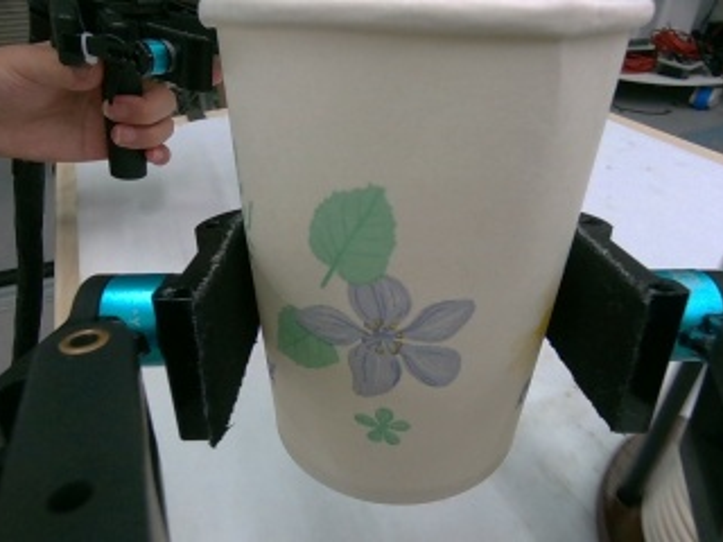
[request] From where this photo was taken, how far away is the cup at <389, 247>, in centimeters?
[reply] Depth: 7.1 cm.
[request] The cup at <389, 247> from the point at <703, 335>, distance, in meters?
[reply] Straight line: 0.049 m.
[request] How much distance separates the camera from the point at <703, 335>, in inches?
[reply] Close to 2.9 in.
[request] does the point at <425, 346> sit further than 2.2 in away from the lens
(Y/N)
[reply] Y
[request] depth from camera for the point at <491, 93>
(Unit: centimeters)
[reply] It's about 6.0 cm away.
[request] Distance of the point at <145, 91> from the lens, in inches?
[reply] It's about 11.6 in away.
